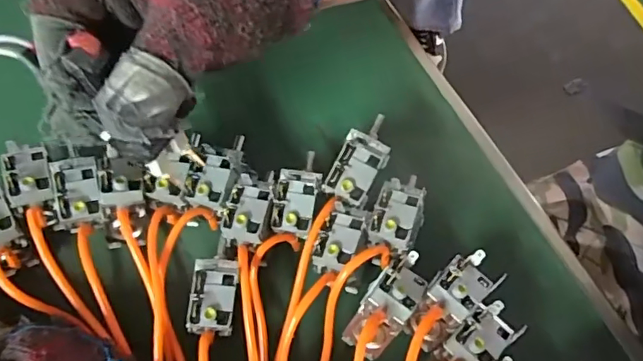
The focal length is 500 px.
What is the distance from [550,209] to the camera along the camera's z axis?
0.408 metres

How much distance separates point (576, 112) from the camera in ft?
4.388

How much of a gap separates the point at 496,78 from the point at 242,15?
126.0 centimetres

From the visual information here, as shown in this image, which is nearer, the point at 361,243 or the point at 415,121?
the point at 361,243

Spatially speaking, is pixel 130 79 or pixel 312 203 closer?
pixel 130 79

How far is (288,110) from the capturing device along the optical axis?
1.165 feet

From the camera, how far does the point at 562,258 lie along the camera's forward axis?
1.039 ft

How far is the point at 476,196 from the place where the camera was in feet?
1.087

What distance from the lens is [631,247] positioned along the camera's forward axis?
1.205ft

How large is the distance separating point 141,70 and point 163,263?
11.1 centimetres

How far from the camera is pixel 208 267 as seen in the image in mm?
279

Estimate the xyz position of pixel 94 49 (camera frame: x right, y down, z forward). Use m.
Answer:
(-0.106, -0.061, 0.232)

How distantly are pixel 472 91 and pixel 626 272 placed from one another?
3.567ft

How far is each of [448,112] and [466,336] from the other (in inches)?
6.29

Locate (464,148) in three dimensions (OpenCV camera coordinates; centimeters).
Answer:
(9.8, -2.2, 34.2)

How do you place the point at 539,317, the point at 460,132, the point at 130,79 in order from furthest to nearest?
1. the point at 460,132
2. the point at 539,317
3. the point at 130,79

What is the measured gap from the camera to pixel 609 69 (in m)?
1.309

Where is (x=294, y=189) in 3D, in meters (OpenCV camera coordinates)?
(-0.016, 0.005, 0.287)

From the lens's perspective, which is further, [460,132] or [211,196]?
[460,132]

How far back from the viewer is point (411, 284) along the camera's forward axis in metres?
0.274

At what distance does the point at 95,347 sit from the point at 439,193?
0.223 metres

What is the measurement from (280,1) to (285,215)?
0.114 meters

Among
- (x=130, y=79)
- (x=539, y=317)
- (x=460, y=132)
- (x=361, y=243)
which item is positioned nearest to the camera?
(x=130, y=79)
